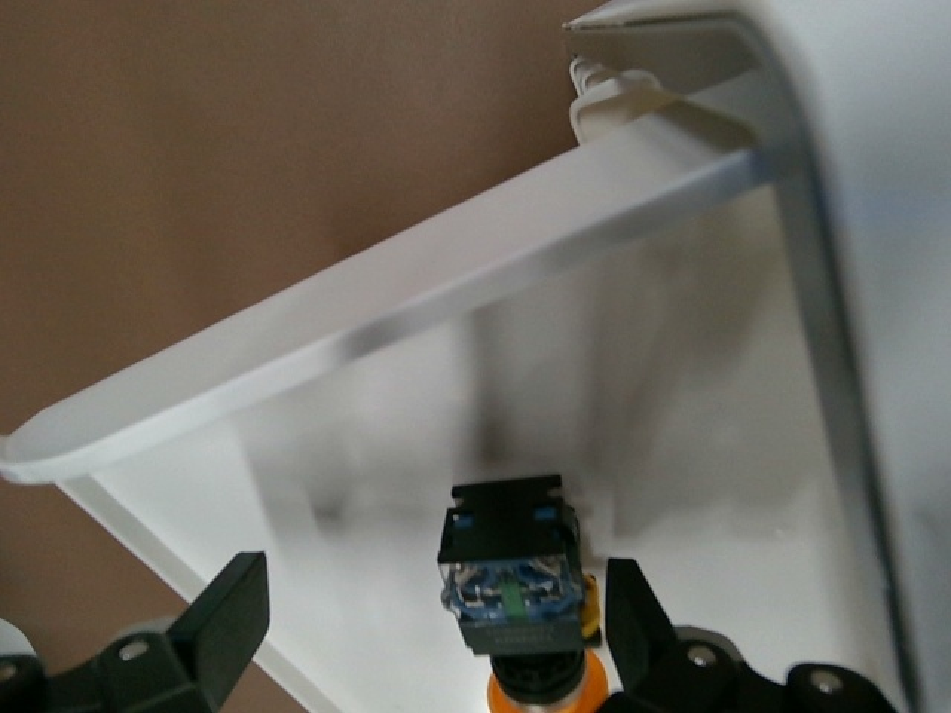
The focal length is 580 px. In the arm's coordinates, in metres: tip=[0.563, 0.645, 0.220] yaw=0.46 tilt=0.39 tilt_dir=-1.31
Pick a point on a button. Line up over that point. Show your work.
Button: pixel (508, 571)
Spot straight below the gripper: (441, 568)
Offset right in the picture ≈ 0.020 m
Offset up in the picture ≈ 0.015 m
Picture right, in the arm's axes = (cos(yaw), sin(yaw)) = (cos(0.46), sin(0.46)) = (0.896, 0.444)
Picture up, in the arm's axes = (-sin(yaw), cos(yaw)) = (-0.444, 0.896)
Move = offset right · picture right + offset up · picture up = 0.020 · (0.896, 0.444) + 0.015 · (-0.444, 0.896) = (0.011, 0.022) m
Goal = tip + move = (0.563, 0.645) + (0.011, 0.022) = (0.574, 0.667) m
Distance to move = √(0.011² + 0.022²) = 0.025 m
Lined up to begin with (within 0.02 m)? 0.025 ≥ 0.02, so no
